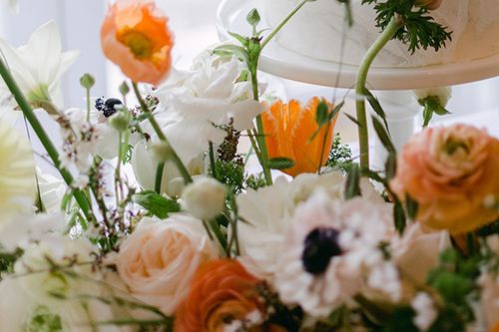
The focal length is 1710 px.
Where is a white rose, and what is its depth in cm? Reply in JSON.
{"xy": [164, 259], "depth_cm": 115.9}
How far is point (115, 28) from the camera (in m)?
1.11
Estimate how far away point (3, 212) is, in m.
1.11
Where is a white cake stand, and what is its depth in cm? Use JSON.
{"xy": [396, 76], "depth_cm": 128.6}
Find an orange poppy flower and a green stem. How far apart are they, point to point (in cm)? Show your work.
Orange poppy flower: at (138, 40), depth ≈ 111.1 cm
Green stem: at (362, 84), depth ≈ 119.6 cm
Gap in the image plane ≈ 14.9 cm
Depth gap = 119.6 − 111.1 = 8.5 cm
Distance = √(gap in the image plane² + depth gap²) = √(14.9² + 8.5²) = 17.2 cm
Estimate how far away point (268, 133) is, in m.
1.32
